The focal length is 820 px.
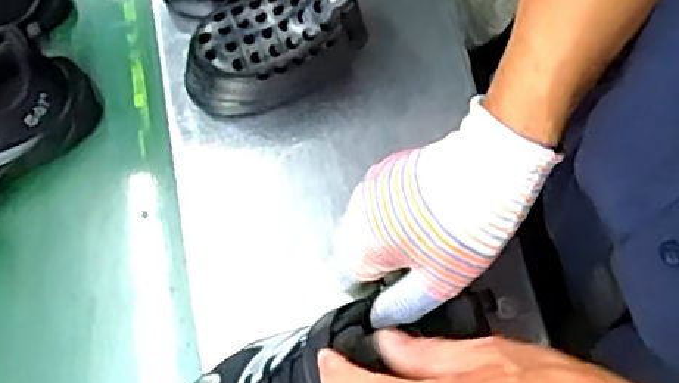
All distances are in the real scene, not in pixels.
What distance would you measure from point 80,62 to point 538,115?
41.1 centimetres

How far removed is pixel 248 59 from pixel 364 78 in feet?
0.38

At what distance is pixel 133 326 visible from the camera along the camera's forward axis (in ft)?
2.01

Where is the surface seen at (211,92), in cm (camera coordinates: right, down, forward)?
(-9.4, -7.3, 59.1)

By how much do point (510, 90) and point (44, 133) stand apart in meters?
0.37

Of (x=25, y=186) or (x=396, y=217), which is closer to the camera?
(x=396, y=217)

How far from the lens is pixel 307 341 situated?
0.50 metres

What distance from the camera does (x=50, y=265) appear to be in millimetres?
624

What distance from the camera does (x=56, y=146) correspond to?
0.64m

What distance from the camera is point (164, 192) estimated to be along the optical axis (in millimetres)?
638

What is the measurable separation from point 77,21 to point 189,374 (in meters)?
0.31

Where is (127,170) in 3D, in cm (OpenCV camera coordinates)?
(-16.6, -1.8, 64.1)

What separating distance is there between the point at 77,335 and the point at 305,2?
0.29 metres

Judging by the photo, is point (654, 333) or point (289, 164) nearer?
point (654, 333)

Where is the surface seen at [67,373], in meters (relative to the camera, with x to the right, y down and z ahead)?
(-0.196, 0.128, 0.604)

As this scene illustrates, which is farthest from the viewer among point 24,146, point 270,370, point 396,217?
point 24,146

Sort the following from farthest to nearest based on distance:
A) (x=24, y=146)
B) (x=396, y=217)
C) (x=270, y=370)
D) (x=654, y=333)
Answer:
(x=24, y=146) → (x=270, y=370) → (x=396, y=217) → (x=654, y=333)

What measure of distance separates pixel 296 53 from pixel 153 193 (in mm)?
169

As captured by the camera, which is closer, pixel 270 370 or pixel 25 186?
pixel 270 370

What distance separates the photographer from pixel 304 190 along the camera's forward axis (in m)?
0.61

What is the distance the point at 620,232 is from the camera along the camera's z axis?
0.37 meters

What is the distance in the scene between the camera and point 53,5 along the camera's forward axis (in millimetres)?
669

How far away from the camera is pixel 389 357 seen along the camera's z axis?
17.13 inches
